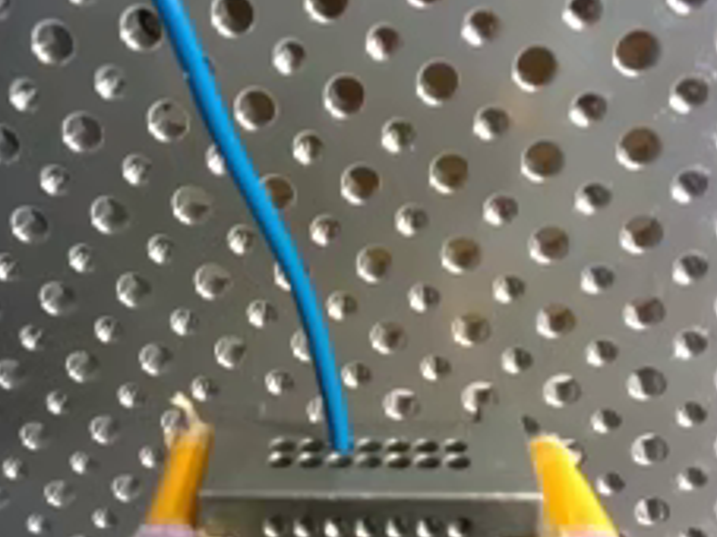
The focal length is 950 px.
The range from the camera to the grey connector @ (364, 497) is 12.0 cm.
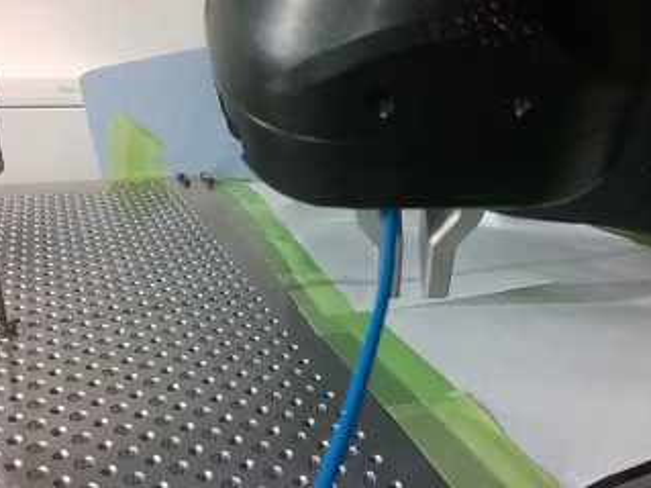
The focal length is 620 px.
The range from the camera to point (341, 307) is 47.1 cm.
